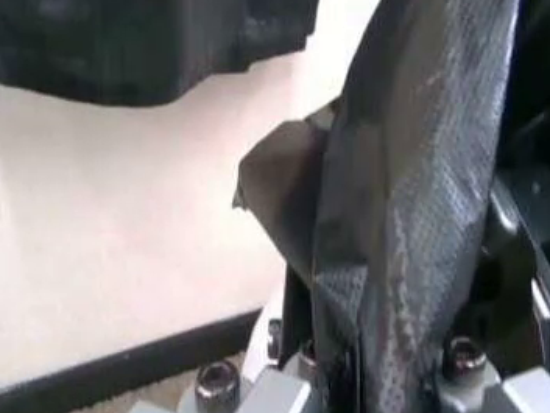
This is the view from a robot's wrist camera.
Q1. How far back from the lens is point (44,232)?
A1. 48.1 centimeters

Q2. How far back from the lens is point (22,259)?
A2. 48.4 centimeters

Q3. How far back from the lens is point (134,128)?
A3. 47.2 centimeters

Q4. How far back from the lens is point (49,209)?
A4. 47.1 centimeters

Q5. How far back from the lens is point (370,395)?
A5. 9.2 centimeters

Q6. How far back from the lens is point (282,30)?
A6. 43.8 centimeters

